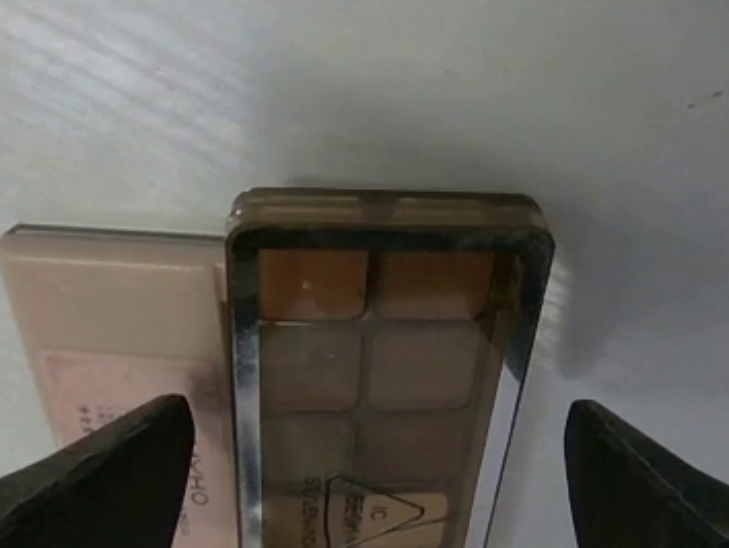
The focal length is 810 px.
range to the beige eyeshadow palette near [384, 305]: 5.2 inches
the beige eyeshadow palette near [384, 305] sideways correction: Right by 0.1 inches
